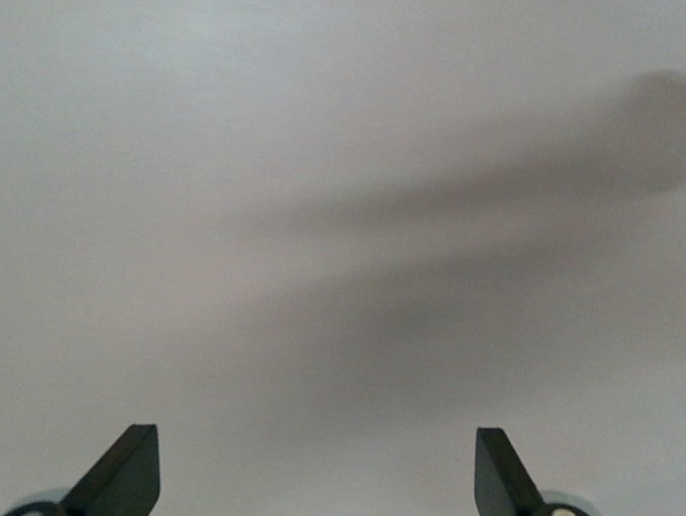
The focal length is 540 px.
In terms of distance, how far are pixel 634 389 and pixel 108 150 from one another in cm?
58.2

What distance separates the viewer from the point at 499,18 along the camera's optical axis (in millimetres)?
454

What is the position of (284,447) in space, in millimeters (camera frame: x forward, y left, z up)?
(582, 62, -201)

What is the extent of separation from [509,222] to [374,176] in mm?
138

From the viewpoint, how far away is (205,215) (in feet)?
1.643

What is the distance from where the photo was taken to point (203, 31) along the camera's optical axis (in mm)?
451

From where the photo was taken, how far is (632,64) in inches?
18.45

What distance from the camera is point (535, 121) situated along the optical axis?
0.482 m

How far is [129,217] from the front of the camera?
19.63 inches

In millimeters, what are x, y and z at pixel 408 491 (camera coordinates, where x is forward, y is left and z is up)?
(605, -73, -259)

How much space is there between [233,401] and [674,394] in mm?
473

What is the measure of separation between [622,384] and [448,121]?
13.49 inches

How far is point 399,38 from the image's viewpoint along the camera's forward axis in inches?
18.00

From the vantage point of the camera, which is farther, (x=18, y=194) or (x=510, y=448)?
(x=18, y=194)

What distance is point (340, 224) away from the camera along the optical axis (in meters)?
0.507

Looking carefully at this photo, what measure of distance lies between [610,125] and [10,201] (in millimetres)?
556

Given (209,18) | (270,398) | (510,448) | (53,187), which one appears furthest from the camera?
(270,398)

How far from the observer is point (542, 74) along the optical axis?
0.469 metres

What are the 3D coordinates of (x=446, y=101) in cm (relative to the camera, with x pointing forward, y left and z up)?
(47.5, -9.3, 14.0)

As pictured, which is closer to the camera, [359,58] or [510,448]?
[510,448]

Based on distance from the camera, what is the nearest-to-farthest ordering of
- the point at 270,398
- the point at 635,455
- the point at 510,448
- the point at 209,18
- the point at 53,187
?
the point at 510,448 < the point at 209,18 < the point at 53,187 < the point at 270,398 < the point at 635,455

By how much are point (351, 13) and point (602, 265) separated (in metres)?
0.341

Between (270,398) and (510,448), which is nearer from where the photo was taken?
(510,448)
